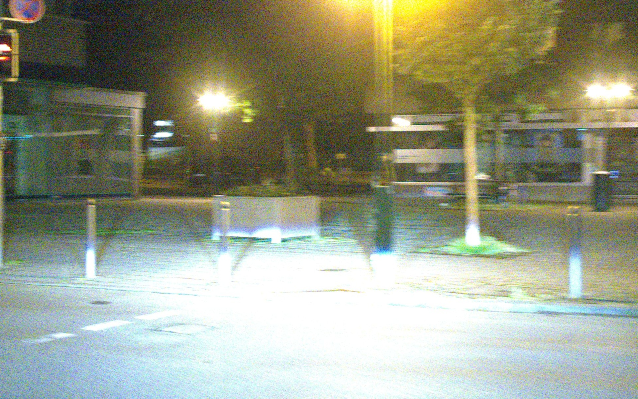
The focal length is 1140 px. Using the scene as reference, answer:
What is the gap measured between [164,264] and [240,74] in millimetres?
18272

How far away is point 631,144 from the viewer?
39221mm

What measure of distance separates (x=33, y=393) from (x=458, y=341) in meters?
3.60

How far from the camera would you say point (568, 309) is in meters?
10.7

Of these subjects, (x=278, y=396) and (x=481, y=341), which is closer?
(x=278, y=396)

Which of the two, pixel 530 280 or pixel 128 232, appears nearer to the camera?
pixel 530 280

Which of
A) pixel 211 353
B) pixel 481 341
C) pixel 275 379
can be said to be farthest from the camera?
pixel 481 341

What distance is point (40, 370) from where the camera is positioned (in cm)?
796

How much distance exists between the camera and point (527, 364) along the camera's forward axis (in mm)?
8483

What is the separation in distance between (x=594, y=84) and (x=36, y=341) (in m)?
31.4

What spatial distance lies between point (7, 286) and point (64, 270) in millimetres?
1286

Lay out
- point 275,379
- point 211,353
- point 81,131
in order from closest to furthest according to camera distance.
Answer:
point 275,379 < point 211,353 < point 81,131

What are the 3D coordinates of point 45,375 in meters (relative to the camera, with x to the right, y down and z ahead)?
(-1.87, 1.23, 7.83)

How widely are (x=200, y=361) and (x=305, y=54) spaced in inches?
1028

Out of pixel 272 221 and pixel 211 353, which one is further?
pixel 272 221

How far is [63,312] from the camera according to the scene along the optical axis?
1070 cm

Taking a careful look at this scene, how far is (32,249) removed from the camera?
16289mm

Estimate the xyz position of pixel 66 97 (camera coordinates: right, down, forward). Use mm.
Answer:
(-7273, -2827, 33130)

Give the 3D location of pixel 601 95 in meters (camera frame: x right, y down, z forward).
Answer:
(9.48, -3.30, 37.87)

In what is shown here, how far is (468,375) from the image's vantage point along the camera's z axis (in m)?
8.06

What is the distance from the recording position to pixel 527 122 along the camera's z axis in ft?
132

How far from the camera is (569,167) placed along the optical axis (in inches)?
1733

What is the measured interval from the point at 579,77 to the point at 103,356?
3189 centimetres
